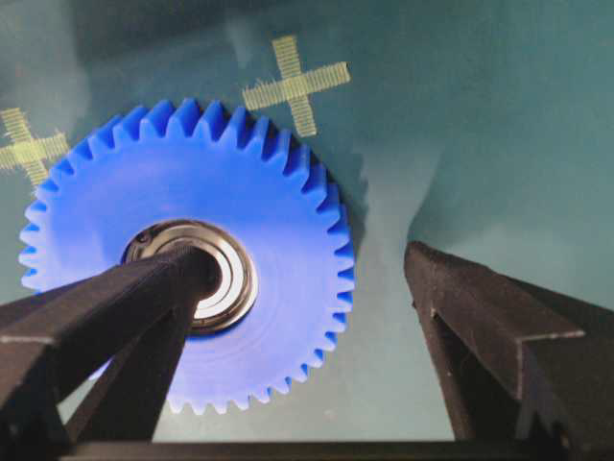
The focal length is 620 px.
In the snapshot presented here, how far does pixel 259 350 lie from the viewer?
0.164 m

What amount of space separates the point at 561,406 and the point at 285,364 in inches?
3.78

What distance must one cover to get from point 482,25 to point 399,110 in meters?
0.027

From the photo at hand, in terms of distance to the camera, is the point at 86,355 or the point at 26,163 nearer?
the point at 86,355

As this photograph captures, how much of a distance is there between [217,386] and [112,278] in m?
0.060

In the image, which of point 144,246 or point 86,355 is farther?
point 144,246

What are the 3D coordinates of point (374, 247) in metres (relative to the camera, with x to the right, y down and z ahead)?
(0.020, 0.002, 0.172)

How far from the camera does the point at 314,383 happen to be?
191mm

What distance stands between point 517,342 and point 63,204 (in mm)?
107

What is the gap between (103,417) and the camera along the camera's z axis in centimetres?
11.8

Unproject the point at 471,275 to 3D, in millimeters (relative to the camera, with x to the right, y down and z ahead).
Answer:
(33, 7, 121)

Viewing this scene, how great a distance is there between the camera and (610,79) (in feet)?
0.502

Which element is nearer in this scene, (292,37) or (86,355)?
(86,355)

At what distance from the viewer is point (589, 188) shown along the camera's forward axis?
0.165m

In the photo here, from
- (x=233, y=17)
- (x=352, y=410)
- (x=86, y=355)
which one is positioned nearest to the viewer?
(x=86, y=355)

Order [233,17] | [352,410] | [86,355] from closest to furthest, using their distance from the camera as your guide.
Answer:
[86,355], [233,17], [352,410]

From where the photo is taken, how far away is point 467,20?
14.8 centimetres

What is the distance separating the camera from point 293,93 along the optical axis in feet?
0.509

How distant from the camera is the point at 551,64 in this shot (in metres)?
0.152

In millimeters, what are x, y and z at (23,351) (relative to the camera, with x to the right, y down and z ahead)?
(-39, 16, 86)

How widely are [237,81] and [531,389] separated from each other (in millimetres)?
102

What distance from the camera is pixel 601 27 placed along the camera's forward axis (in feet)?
0.486

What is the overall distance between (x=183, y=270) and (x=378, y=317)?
0.209ft
